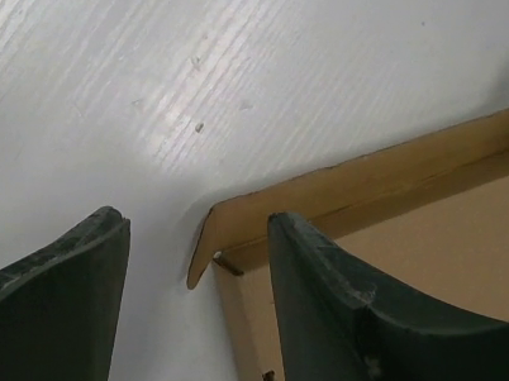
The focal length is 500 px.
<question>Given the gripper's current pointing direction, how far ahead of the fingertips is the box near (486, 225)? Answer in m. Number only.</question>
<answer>0.032</answer>
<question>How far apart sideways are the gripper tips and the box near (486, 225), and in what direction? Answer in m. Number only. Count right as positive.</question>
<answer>+0.123</answer>
